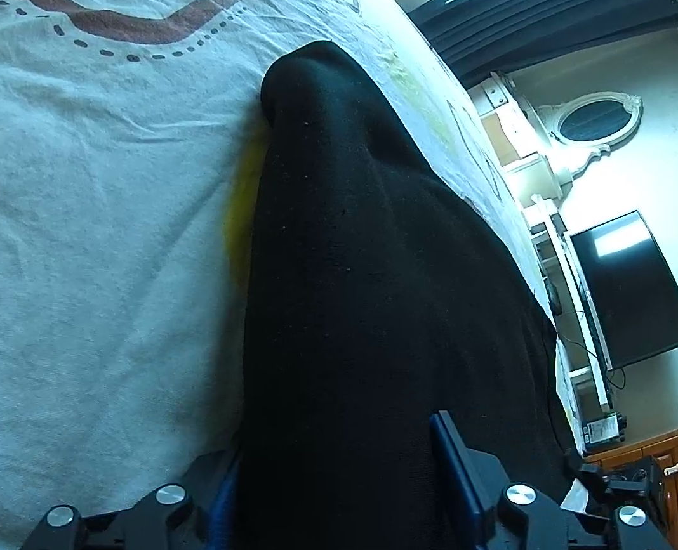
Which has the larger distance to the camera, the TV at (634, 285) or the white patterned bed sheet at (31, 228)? TV
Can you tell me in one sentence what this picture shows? A gripper is held over a dark piece of fabric lying on a pale patterned sheet, with a television, an oval mirror and white furniture in the background.
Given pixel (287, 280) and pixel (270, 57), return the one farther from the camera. pixel (270, 57)
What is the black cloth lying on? A pale patterned sheet
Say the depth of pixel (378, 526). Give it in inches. 3.4
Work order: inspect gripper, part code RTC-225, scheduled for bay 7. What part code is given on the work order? RTC-225
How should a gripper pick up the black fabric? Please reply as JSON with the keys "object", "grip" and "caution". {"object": "black fabric", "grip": "pinch a fold or edge gently and lift slowly", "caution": "avoid catching the sheet underneath"}
